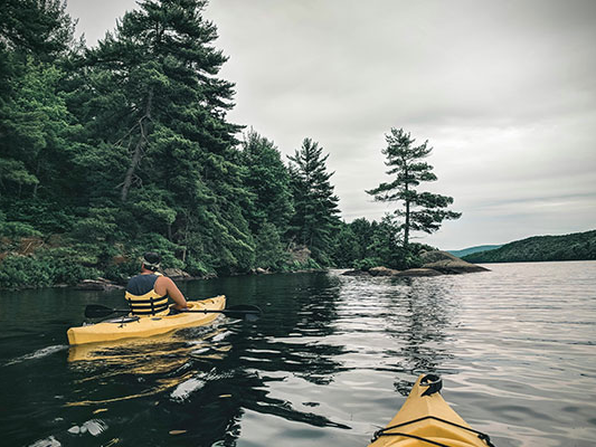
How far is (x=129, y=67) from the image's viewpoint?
25059 millimetres

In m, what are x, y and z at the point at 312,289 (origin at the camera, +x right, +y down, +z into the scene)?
(0.72, 3.26, 17.75)

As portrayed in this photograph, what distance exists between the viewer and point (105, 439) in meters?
2.93

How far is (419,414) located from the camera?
7.73ft

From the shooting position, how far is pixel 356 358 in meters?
5.39

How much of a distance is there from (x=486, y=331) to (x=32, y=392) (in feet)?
23.8

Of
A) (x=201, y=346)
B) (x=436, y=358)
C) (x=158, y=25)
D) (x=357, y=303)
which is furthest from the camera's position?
(x=158, y=25)

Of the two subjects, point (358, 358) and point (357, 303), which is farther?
point (357, 303)

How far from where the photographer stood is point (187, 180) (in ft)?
82.8

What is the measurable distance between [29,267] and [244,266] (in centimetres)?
1764

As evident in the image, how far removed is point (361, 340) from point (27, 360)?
5243 mm

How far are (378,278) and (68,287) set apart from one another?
741 inches

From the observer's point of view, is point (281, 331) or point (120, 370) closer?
point (120, 370)

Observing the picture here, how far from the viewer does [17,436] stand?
297 centimetres

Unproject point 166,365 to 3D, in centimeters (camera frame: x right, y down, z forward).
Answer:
(-183, 198, 509)

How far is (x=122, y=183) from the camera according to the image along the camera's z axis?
23.4m

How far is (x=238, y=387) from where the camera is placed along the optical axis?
4248 mm

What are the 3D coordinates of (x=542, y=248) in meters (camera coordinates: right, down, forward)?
(40.20, 4.13, 58.63)

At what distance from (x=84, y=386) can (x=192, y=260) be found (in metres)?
21.9

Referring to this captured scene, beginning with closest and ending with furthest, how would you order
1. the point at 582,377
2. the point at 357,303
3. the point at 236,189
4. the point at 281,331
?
1. the point at 582,377
2. the point at 281,331
3. the point at 357,303
4. the point at 236,189

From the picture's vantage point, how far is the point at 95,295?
15.2m

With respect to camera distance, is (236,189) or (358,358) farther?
(236,189)

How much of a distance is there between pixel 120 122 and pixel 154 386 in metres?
25.7
